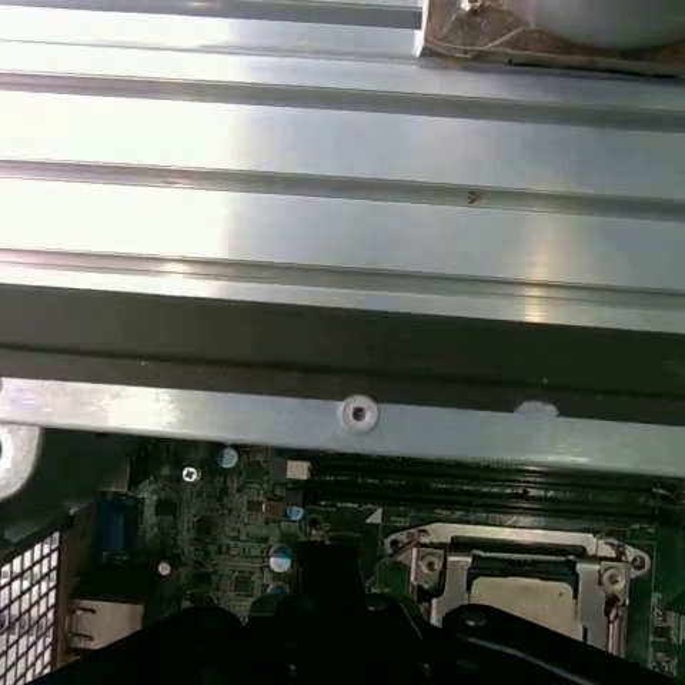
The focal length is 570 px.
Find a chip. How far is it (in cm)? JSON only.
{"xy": [523, 597], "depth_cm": 21.0}
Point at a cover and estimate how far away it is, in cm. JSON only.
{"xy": [444, 568], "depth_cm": 21.5}
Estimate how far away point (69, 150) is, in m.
0.252
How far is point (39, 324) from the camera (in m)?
0.074
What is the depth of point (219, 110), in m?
0.253
